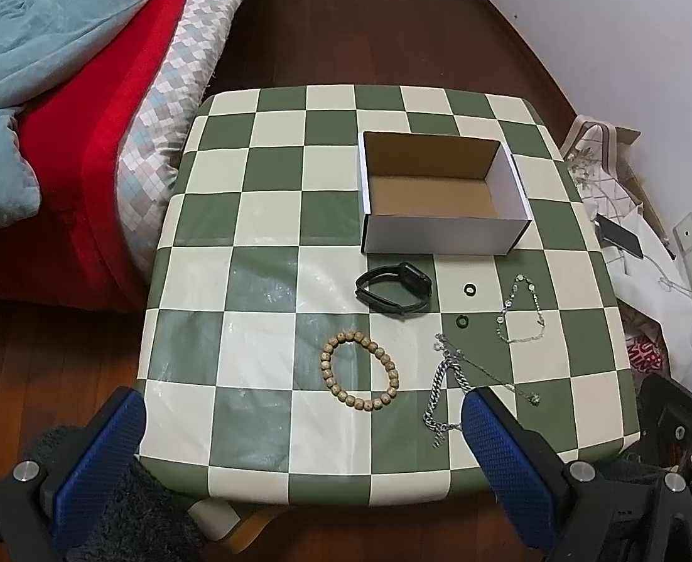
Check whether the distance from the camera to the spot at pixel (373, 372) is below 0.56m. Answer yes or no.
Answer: Yes
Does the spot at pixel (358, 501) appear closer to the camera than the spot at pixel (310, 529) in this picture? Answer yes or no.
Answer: Yes
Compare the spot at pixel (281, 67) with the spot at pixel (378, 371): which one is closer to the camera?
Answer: The spot at pixel (378, 371)
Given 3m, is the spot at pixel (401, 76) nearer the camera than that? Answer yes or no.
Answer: Yes
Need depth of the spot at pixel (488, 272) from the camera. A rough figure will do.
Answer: ~0.43m
